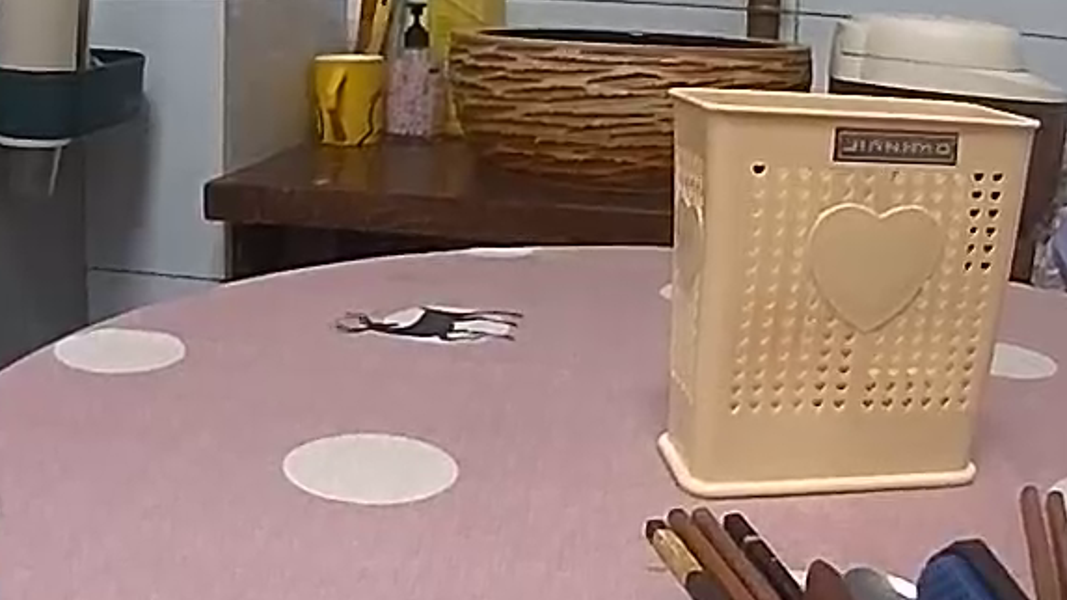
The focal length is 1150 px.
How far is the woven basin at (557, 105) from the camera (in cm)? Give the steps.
True size: about 13.5 cm
Opposite edges: (630, 34), (630, 177)
Apparent size = 177 - 34 = 143 px
Distance = focal length * true size / apparent size = 1150 * 13.5 / 143 = 108.6 cm
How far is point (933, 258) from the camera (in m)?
0.418
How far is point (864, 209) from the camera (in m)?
0.411
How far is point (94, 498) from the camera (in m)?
0.418
